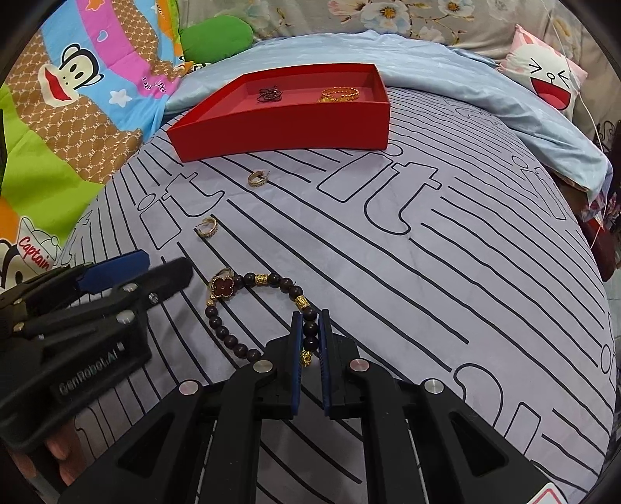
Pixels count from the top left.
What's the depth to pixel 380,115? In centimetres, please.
Around 17.5 centimeters.
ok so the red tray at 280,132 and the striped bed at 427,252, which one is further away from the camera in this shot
The red tray.
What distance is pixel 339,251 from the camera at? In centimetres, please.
Around 15.2 centimeters.
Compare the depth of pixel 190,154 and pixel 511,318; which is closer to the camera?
Pixel 511,318.
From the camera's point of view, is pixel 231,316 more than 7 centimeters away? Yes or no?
Yes.
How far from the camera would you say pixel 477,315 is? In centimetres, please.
Around 11.5 centimeters.
